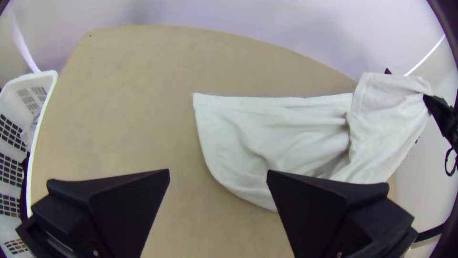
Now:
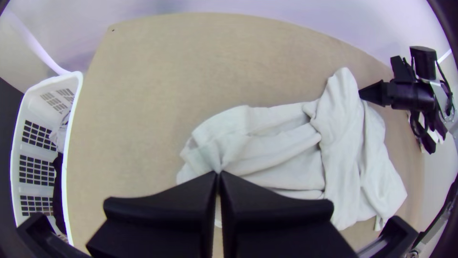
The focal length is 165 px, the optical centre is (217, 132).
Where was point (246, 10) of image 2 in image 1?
[214, 26]
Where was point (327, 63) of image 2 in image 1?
[287, 75]
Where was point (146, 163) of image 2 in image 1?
[105, 159]
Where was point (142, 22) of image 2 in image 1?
[117, 30]
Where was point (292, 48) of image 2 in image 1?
[252, 60]
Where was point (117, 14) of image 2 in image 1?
[97, 21]
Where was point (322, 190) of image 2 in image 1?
hidden
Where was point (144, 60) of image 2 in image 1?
[113, 65]
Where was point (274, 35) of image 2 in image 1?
[236, 48]
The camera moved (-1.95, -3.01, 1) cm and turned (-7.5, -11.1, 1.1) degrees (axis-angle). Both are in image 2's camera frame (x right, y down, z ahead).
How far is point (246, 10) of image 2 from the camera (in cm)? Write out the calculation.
Same point in image 1: (214, 26)
Lens distortion: too large to triangulate
Depth by eye ~ 36.0 cm
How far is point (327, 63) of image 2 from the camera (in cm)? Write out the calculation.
Same point in image 1: (287, 75)
Lens distortion: too large to triangulate
Depth by eye ~ 28.3 cm
